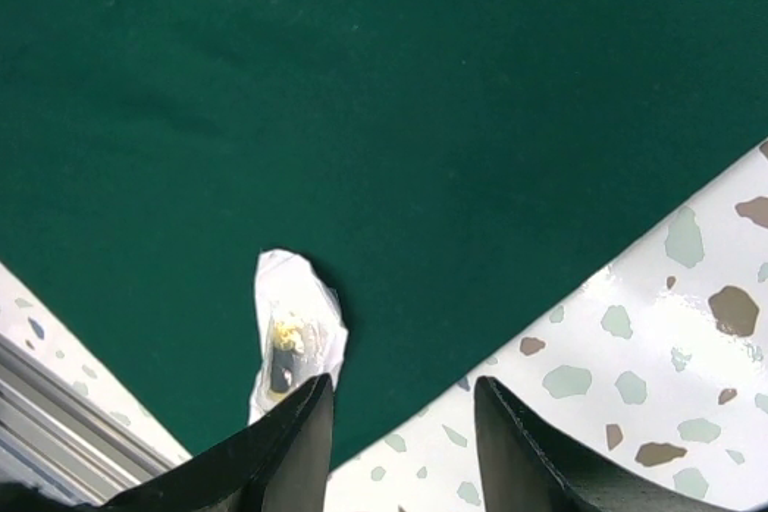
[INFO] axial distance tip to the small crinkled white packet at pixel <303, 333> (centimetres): 9.1
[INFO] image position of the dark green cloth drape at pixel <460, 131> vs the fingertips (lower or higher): higher
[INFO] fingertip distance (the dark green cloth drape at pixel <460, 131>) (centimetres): 11.6
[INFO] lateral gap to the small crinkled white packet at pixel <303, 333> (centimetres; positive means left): +4.9
